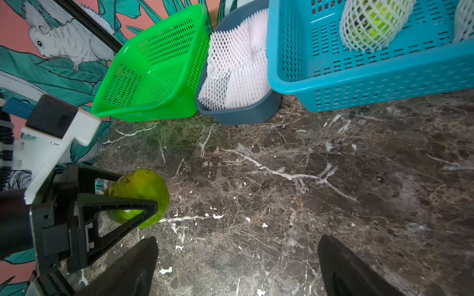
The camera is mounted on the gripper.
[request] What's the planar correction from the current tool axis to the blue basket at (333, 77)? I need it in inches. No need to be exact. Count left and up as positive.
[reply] (-4, 3)
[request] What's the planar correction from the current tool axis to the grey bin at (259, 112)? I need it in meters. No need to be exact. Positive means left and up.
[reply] (-0.04, 0.02)
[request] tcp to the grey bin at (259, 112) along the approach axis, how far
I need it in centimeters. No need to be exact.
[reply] 21
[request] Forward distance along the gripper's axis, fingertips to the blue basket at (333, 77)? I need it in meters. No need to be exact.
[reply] 0.12
